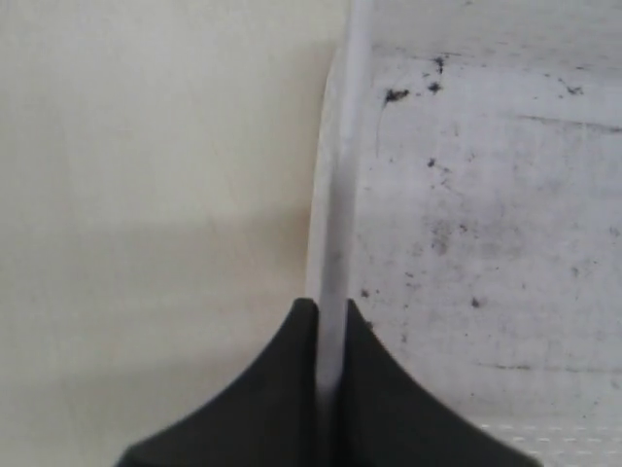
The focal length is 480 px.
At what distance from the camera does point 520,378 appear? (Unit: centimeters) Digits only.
18.7
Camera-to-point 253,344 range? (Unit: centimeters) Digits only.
18.2
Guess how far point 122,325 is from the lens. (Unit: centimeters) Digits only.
17.4
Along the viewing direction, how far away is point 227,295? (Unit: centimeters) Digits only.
17.7
